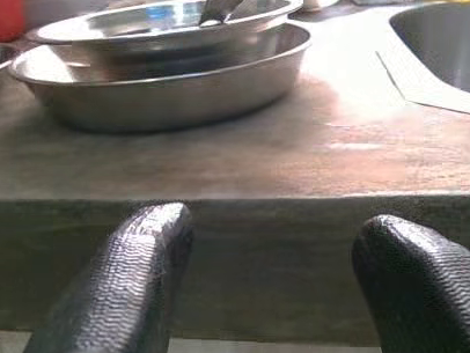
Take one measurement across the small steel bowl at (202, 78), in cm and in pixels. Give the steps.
Real size ≈ 14.6 cm
Endpoints: (35, 94), (299, 69)
Size in pixels = √((299 - 35)² + (94 - 69)²) = 265 px
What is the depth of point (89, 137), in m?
0.26
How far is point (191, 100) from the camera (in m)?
0.23
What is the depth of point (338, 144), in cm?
21.7
